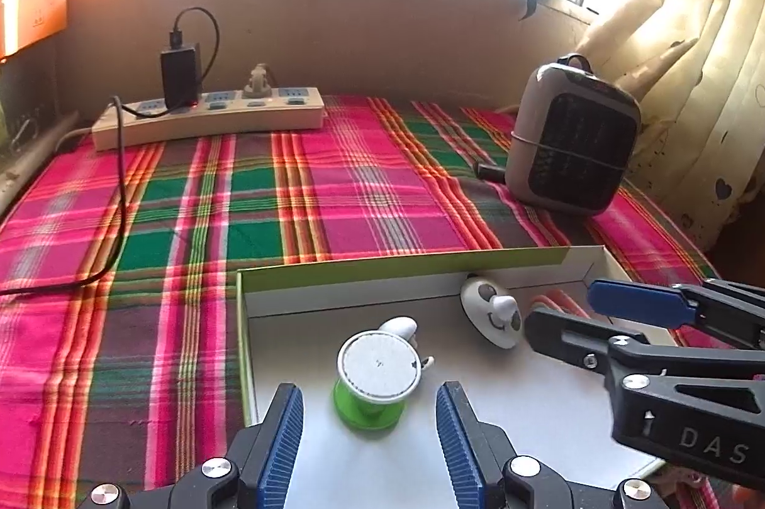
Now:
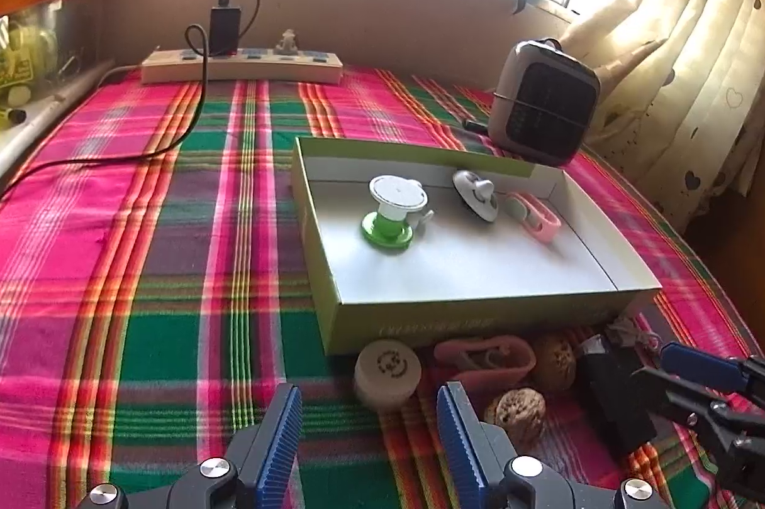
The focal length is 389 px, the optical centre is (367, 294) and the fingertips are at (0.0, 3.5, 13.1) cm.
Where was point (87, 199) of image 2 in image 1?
[20, 352]
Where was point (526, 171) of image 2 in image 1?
[558, 258]
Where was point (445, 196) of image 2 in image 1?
[451, 315]
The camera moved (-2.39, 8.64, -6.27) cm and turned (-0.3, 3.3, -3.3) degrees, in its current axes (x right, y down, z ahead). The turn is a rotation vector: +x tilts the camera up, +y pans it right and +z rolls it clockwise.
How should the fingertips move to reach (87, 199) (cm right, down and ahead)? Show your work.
Same point in image 1: (20, 352)
Lens distortion: too large to triangulate
Depth ≈ 20.8 cm
Right of the camera ≈ -19.1 cm
Down from the camera ≈ -6.5 cm
Offset = (right, down, depth) - fingertips = (-19.1, -6.5, 20.8) - (0.0, 3.5, 13.1) = (-19.1, -10.0, 7.7) cm
If I closed now, would that point be between the fingertips? no
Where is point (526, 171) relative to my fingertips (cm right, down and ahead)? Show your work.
Same point in image 1: (558, 258)
Lens distortion: too large to triangulate
Depth ≈ 30.2 cm
Right of the camera ≈ 13.6 cm
Down from the camera ≈ -10.5 cm
Offset = (right, down, depth) - fingertips = (13.6, -10.5, 30.2) - (0.0, 3.5, 13.1) = (13.6, -14.0, 17.1) cm
If I closed now, would that point be between the fingertips? no
